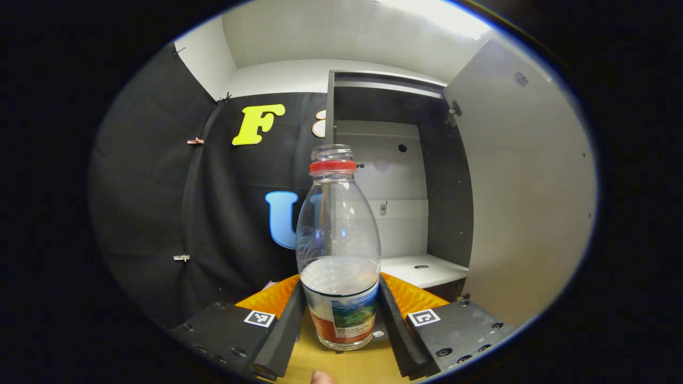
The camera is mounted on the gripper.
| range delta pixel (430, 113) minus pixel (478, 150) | 212 millimeters |
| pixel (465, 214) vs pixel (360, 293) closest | pixel (360, 293) |
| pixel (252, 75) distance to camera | 880 millimeters |
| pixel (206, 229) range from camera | 677 millimeters |
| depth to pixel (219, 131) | 761 millimeters |
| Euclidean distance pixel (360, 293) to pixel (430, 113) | 680 millimeters |
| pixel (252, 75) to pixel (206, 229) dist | 1270 millimeters |
